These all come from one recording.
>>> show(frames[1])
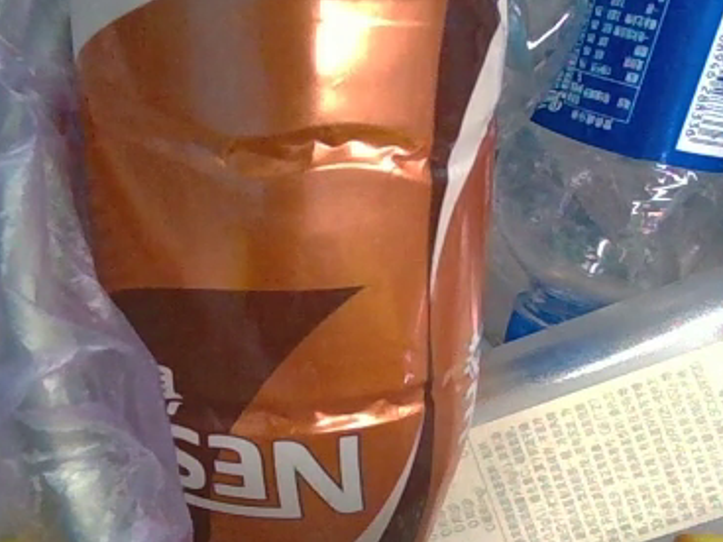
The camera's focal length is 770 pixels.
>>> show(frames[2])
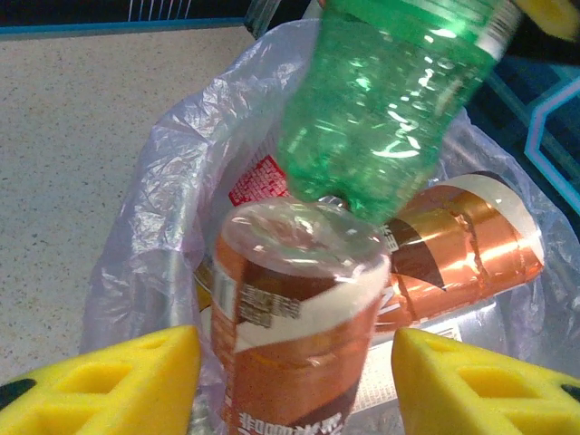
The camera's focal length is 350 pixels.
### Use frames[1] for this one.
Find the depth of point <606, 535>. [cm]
Around 14.9 cm

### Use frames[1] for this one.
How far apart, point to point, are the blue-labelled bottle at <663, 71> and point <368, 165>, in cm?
Around 10.9 cm

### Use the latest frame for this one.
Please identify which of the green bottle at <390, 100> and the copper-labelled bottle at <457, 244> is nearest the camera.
The green bottle

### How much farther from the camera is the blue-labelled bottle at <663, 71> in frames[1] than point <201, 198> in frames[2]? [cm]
5.7 cm

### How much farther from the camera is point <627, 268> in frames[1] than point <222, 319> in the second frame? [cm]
8.3 cm

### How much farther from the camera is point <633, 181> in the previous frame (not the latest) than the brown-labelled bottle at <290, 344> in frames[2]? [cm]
8.9 cm

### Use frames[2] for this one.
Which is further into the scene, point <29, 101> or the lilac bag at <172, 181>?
Point <29, 101>

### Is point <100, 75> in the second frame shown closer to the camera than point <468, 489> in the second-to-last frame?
No

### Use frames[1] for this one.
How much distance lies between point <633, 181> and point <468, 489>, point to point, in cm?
Around 8.0 cm

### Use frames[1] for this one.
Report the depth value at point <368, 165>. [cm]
Around 9.0 cm

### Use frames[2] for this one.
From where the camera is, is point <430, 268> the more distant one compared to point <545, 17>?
Yes

